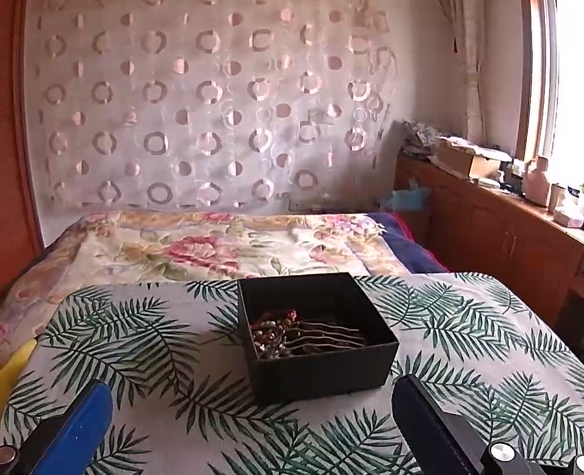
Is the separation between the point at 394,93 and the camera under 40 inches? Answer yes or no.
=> no
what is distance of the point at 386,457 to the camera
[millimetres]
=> 231 millimetres
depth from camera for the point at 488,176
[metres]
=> 1.702 metres
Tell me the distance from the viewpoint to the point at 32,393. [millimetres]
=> 238 millimetres
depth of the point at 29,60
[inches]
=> 58.9 inches
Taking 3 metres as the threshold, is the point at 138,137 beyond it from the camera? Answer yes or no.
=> no
